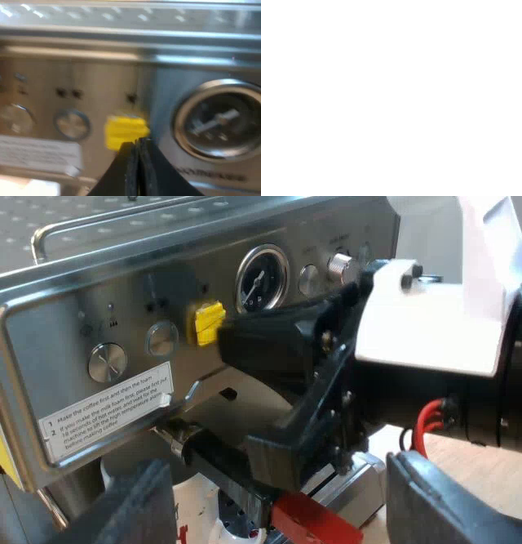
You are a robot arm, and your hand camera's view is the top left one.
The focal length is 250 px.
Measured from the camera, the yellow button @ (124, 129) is twelve centimetres away.
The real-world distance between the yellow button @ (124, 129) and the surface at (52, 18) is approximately six centimetres.
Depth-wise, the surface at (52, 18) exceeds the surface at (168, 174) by three centimetres.
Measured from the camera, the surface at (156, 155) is ten centimetres away.
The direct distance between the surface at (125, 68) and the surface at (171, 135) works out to four centimetres.
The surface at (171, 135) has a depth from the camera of twelve centimetres.
